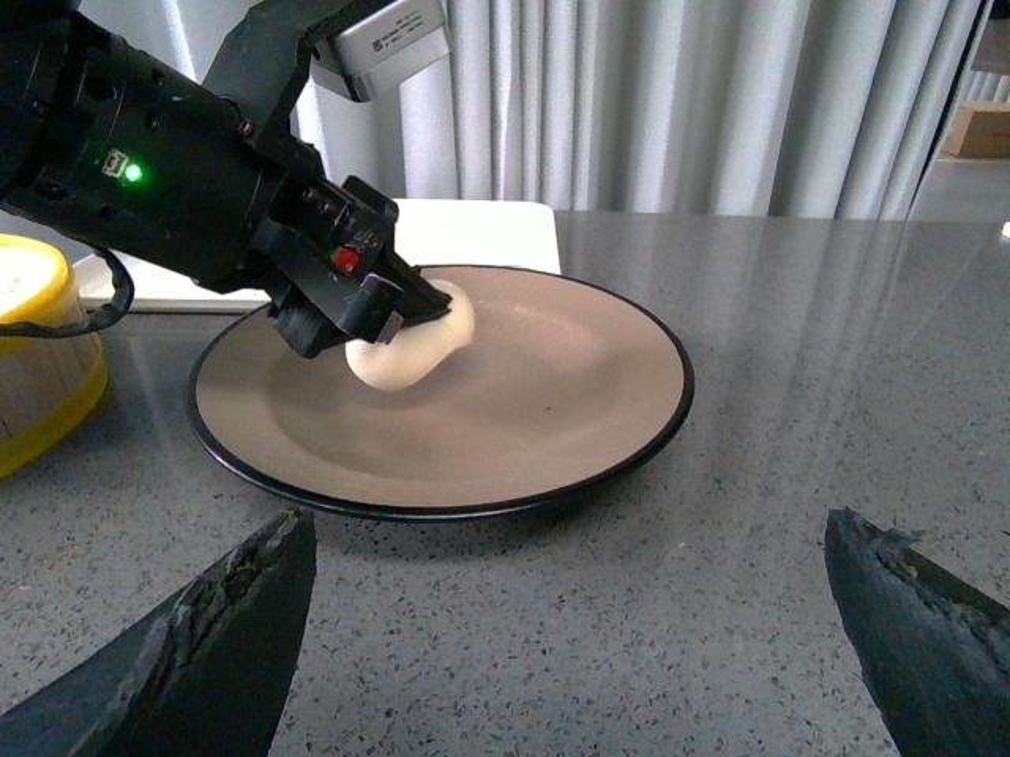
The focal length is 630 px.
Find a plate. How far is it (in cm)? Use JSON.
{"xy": [570, 390], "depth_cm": 31.0}
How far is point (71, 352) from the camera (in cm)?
32.3
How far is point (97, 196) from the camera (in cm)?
18.2
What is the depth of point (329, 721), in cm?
18.8
